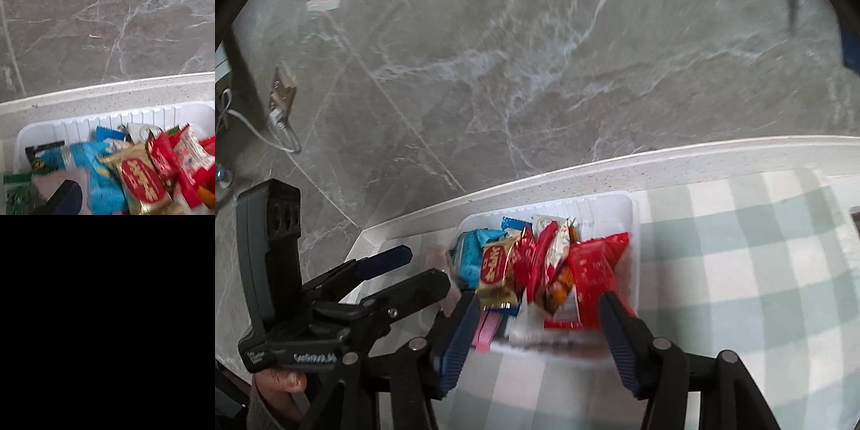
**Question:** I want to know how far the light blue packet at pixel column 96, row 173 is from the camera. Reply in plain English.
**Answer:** Seen from the camera, the light blue packet at pixel column 96, row 173 lies at a depth of 201 mm.

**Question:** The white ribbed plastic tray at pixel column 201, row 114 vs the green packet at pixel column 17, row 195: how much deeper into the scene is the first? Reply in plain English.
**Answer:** The extra depth of the white ribbed plastic tray at pixel column 201, row 114 over the green packet at pixel column 17, row 195 is 94 mm.

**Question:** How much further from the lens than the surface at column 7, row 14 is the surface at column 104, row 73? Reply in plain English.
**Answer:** Behind the surface at column 7, row 14, at a greater camera distance, sits the surface at column 104, row 73, by 78 mm.

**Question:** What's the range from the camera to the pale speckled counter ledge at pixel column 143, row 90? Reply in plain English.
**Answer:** In this image, the depth of the pale speckled counter ledge at pixel column 143, row 90 is roughly 289 mm.

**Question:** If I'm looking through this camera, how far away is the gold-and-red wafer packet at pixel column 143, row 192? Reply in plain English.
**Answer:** The range from the camera to the gold-and-red wafer packet at pixel column 143, row 192 is 179 mm.

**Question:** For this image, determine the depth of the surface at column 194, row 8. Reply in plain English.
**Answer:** From the lens, the surface at column 194, row 8 is about 227 mm away.

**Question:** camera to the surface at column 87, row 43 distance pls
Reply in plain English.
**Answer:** From the viewpoint of this photo, the surface at column 87, row 43 is 244 mm away.

